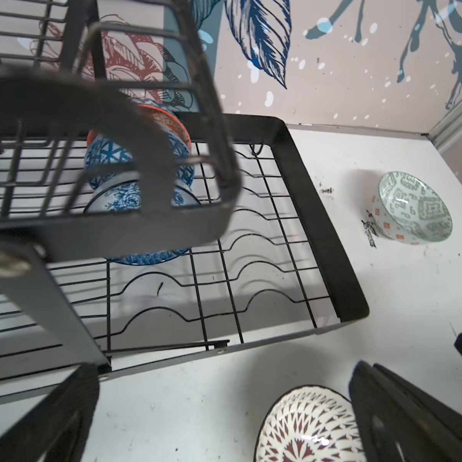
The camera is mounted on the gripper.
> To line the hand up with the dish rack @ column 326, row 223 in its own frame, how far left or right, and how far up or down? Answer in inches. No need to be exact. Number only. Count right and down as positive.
(5, 2)
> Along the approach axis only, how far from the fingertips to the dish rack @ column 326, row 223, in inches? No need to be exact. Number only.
9
